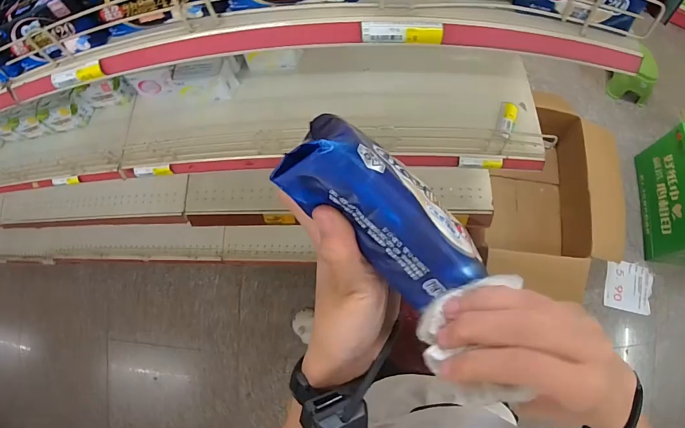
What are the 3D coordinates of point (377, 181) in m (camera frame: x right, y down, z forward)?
(0.016, -0.015, 0.186)

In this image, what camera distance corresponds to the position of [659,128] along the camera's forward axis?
1.550 meters

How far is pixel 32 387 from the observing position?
1271 mm

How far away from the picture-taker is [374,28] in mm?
360

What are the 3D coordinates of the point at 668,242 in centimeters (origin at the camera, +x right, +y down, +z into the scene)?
(138.0, 8.0, 125.8)

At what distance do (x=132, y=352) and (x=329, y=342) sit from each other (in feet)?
4.823

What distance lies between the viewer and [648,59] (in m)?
1.328

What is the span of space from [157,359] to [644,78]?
247.3 centimetres

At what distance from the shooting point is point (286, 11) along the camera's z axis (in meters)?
0.359

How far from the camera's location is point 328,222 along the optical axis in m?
0.196

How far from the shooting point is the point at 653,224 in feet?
4.359

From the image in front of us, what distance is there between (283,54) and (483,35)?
0.417 meters

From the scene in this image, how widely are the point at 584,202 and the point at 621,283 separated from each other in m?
0.463

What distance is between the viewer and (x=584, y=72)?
5.249 ft

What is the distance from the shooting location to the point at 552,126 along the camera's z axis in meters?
1.443

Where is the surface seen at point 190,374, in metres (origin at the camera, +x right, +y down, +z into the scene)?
(-0.567, 0.597, 1.328)
